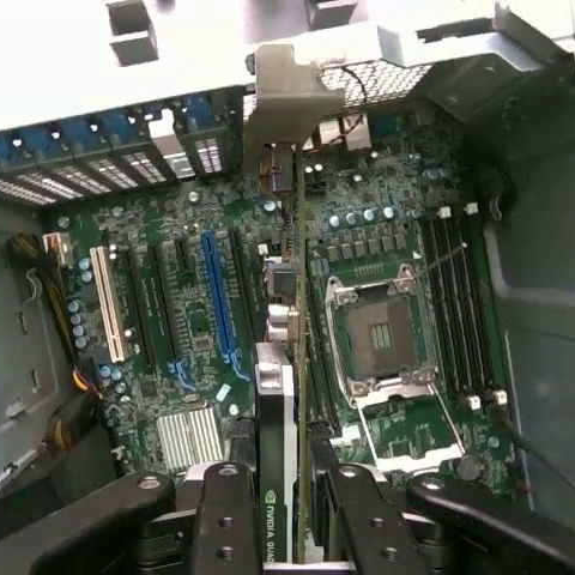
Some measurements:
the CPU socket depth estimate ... 36 cm
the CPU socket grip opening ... 8 cm
